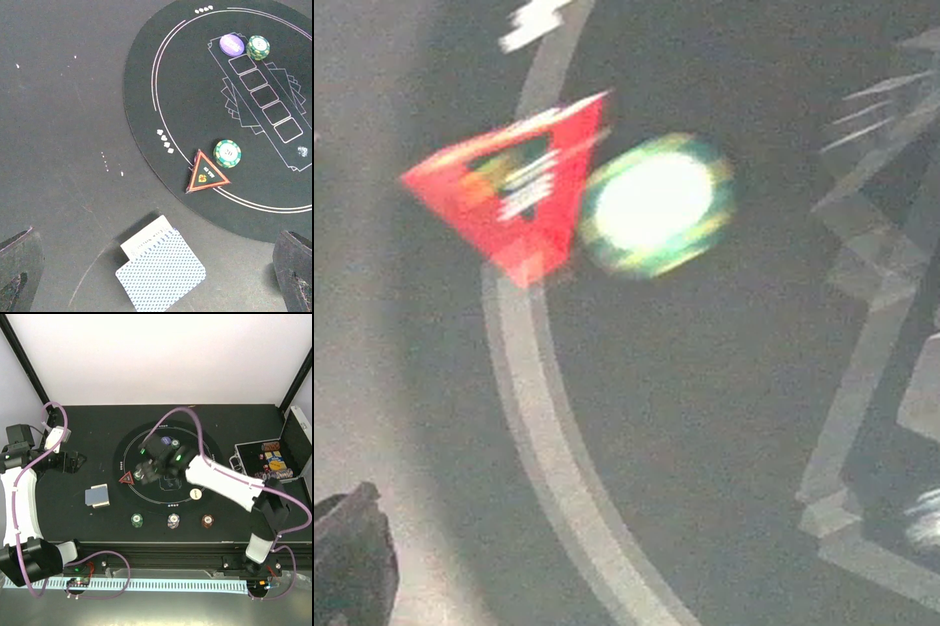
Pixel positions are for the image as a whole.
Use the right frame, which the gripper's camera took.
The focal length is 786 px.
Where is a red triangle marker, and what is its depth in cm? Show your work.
Pixel: (514, 180)
Endpoints: (501, 128), (555, 271)
Size in the image = sqrt((555 - 501)^2 + (271 - 128)^2) = 153 px
Physical size: about 5.3 cm
Depth = focal length * physical size / size in the image = 786 * 5.3 / 153 = 27.2 cm
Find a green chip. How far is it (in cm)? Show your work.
Pixel: (657, 204)
Endpoints: (626, 150), (687, 261)
Size in the image = sqrt((687 - 626)^2 + (261 - 150)^2) = 127 px
Physical size: about 4.3 cm
Depth = focal length * physical size / size in the image = 786 * 4.3 / 127 = 26.6 cm
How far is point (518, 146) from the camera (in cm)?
27.1
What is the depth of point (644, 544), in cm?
25.6
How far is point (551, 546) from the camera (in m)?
0.258
